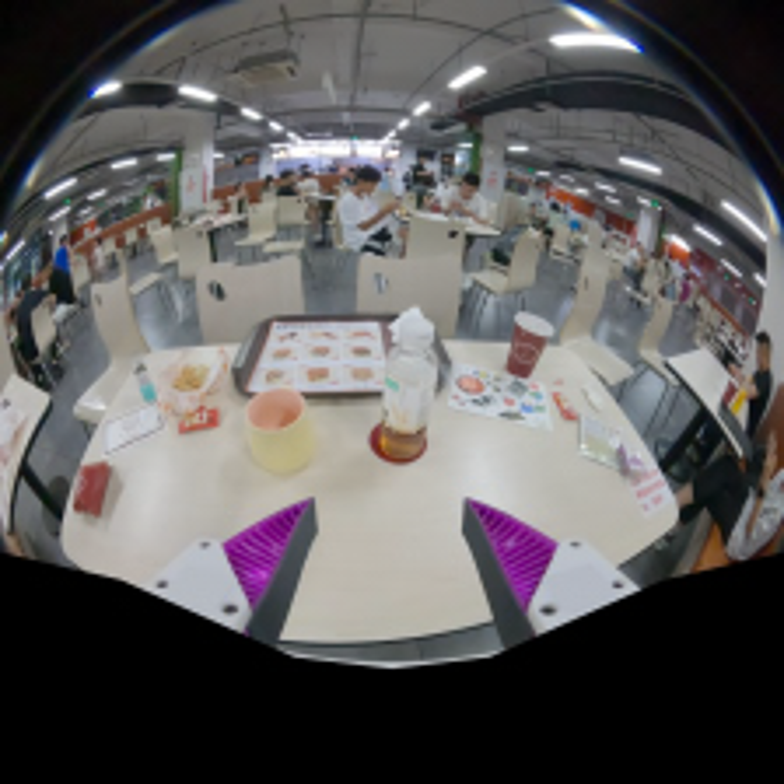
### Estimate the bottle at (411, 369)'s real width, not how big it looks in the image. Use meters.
0.059

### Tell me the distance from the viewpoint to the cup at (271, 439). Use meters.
0.365

